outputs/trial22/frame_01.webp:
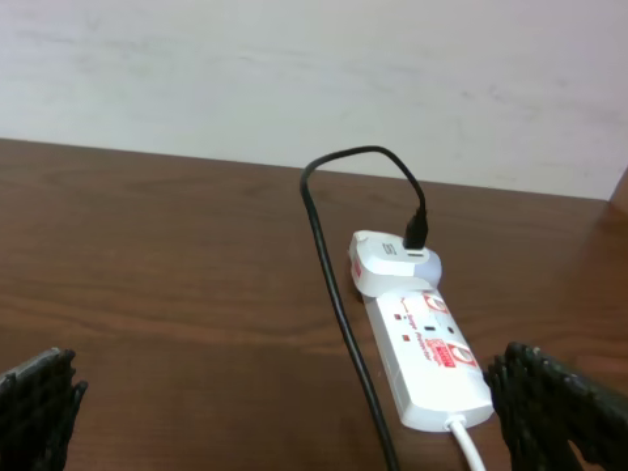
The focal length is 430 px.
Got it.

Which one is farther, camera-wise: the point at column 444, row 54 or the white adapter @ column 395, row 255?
The point at column 444, row 54
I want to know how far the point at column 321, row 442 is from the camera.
25.6 centimeters
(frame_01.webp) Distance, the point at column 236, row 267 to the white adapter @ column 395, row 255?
14.3 centimeters
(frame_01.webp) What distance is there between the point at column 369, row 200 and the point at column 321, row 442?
34.2 centimeters
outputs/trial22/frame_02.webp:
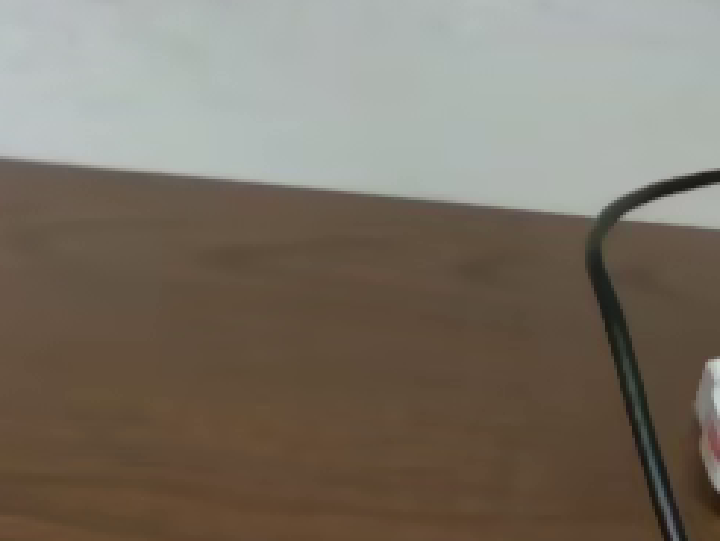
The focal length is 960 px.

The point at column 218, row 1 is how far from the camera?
58.7 centimeters
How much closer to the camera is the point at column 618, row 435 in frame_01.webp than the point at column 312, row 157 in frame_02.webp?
55.1 centimeters
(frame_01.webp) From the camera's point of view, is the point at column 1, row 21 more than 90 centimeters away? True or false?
False
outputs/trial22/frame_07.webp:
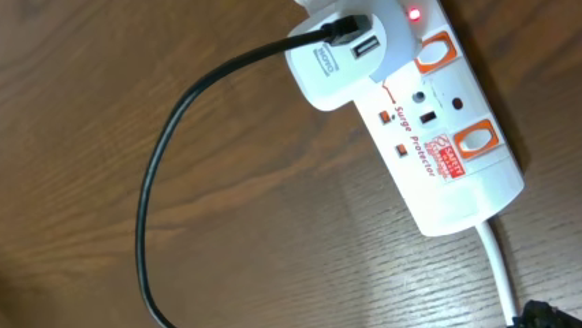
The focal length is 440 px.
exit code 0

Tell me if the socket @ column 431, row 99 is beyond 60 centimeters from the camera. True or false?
False
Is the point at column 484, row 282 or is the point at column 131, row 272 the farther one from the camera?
The point at column 131, row 272
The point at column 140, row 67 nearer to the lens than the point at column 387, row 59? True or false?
False
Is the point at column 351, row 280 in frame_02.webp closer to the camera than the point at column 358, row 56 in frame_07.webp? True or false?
False
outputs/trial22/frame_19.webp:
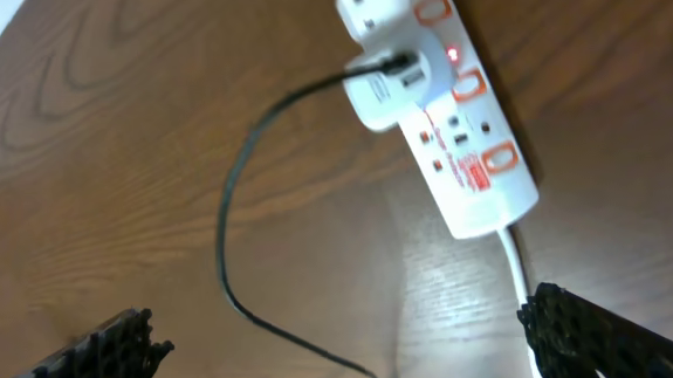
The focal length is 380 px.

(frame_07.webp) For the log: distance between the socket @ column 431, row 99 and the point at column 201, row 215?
21.6 centimeters
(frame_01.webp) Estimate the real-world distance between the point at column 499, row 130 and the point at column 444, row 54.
13.8 centimeters
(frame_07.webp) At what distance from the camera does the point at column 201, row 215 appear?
38.2 centimeters
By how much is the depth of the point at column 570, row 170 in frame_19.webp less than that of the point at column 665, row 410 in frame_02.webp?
13.8 centimeters
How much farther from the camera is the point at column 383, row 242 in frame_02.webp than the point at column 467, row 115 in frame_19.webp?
29.8 centimeters
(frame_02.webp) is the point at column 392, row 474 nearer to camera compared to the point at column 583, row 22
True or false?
True
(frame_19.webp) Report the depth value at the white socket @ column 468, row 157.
26.8 centimeters
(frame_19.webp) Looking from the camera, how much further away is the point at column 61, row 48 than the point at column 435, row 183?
14.3 centimeters
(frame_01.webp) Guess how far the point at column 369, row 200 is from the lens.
54.7 centimeters
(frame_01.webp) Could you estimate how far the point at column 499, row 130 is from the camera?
61.6 centimeters
